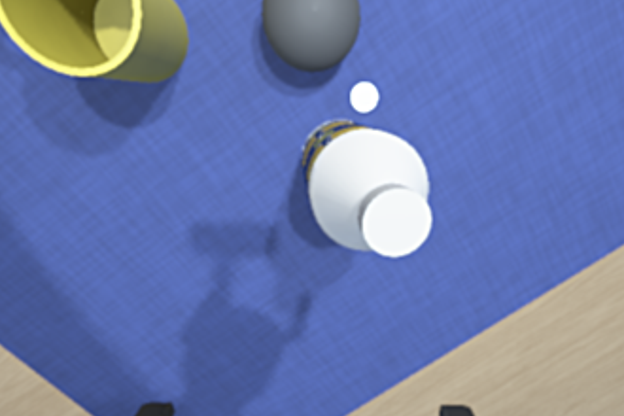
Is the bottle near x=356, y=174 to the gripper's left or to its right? Going by the photo, right.
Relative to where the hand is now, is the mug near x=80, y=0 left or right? Left, that's it.
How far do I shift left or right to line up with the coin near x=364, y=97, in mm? 25 mm right, approximately.
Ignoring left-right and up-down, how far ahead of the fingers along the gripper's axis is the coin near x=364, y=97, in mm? Still 283 mm.
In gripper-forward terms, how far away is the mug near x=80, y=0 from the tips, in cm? Estimated 24.2 cm.
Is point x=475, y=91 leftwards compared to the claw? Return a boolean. False
